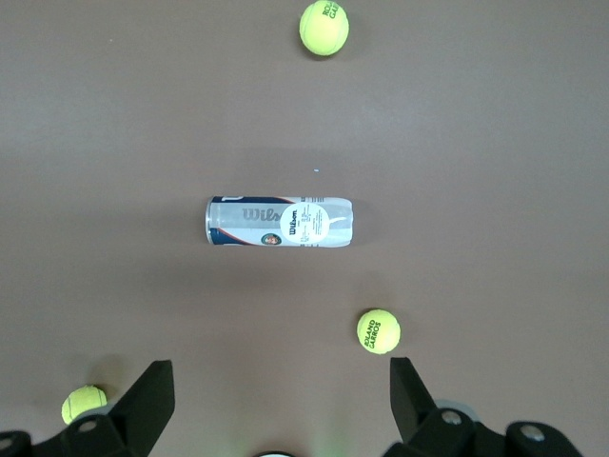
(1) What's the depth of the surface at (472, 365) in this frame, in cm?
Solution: 63.9 cm
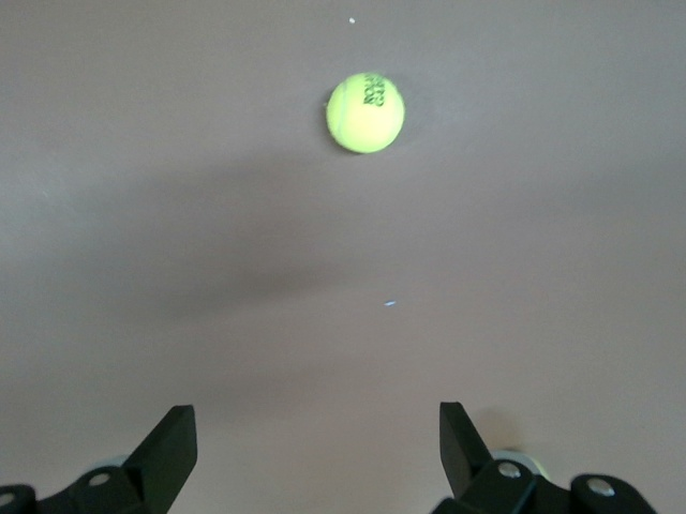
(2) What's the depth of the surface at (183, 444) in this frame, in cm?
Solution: 13.8 cm
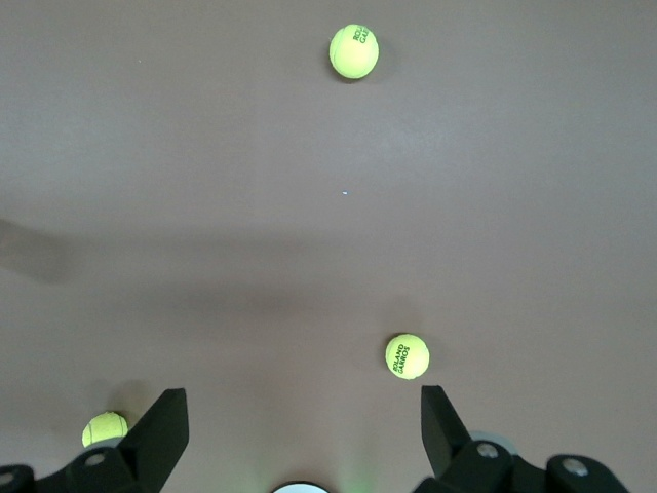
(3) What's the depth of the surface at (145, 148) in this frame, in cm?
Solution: 61.4 cm
